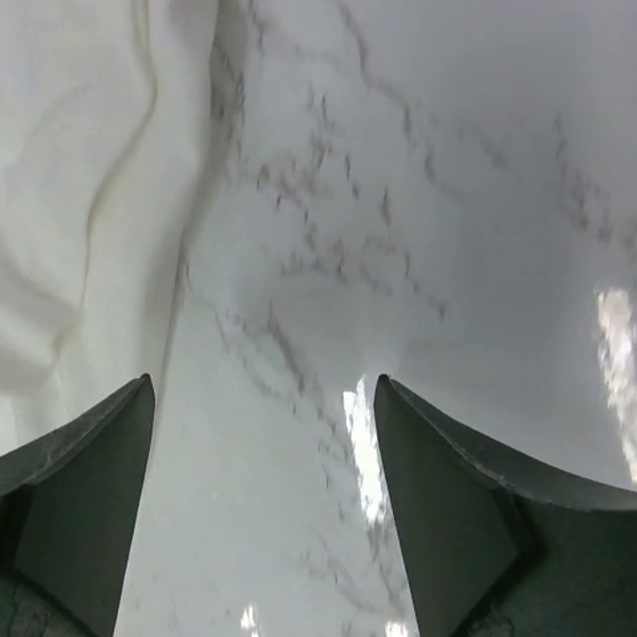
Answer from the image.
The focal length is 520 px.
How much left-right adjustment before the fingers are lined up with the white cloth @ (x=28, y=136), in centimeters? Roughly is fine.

Left by 9 cm

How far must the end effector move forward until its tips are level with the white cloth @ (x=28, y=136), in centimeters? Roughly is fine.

About 11 cm

